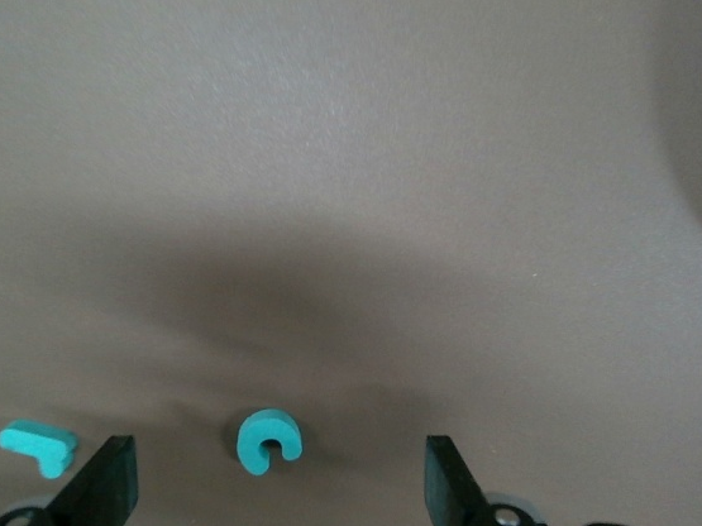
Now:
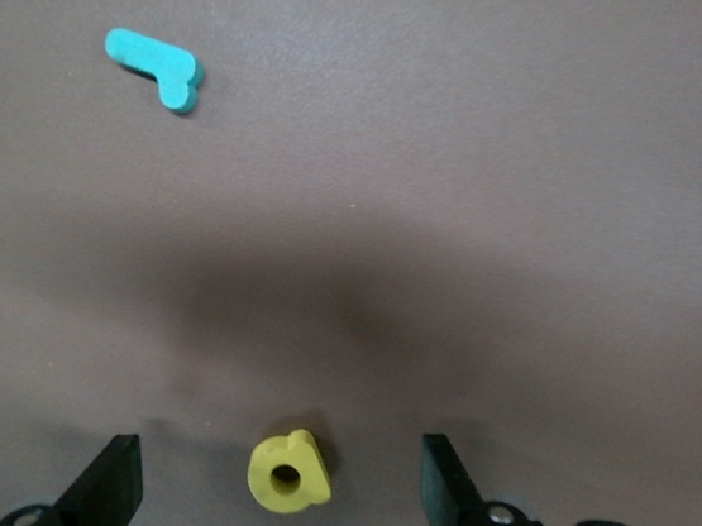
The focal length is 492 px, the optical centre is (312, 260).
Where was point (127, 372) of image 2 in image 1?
out of view
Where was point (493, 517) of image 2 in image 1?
on the gripper
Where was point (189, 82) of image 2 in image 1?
[64, 458]
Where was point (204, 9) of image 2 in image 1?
[75, 401]
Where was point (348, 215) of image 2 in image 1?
out of view
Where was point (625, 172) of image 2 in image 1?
[389, 487]
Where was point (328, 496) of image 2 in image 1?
out of view
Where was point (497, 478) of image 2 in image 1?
out of view
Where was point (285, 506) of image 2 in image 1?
out of view
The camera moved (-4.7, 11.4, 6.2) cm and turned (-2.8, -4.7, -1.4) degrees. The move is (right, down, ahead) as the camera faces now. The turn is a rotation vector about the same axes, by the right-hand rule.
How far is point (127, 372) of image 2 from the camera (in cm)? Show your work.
In image 1: out of view, so can't triangulate
Depth ≈ 16.1 cm
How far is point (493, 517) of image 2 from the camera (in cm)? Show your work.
In image 1: it moves with the camera, so can't triangulate
Depth ≈ 10.3 cm
